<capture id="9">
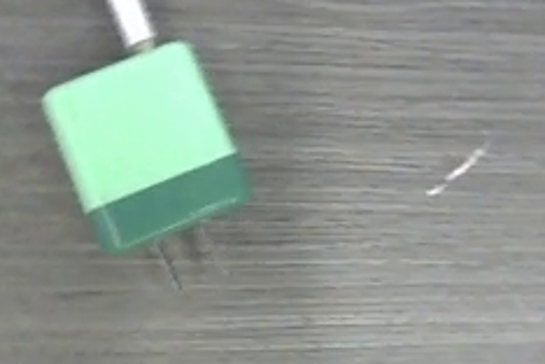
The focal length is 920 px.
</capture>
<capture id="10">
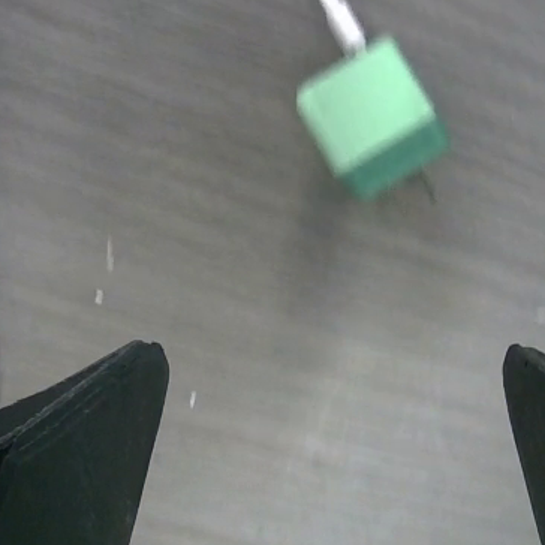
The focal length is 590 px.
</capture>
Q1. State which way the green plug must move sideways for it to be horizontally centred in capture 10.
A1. Left

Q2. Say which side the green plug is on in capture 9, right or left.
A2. Left

